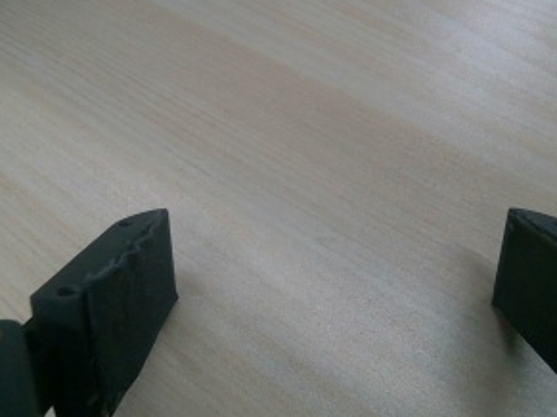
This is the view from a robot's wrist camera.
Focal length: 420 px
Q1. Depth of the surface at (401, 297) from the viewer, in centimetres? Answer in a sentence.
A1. From where the picture was taken, the surface at (401, 297) is about 10.5 cm away.

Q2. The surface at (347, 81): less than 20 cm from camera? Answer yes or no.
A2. yes

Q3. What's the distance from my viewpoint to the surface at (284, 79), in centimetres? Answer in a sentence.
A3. Looking through the camera, the surface at (284, 79) is about 14.0 cm away.

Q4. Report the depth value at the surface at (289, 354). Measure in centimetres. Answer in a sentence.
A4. The surface at (289, 354) appears at a camera distance of 9.9 cm.

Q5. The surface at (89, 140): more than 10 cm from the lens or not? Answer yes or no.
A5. yes

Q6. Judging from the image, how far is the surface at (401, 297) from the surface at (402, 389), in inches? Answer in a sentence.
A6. The vector from the surface at (401, 297) to the surface at (402, 389) has a length of 0.8 in.

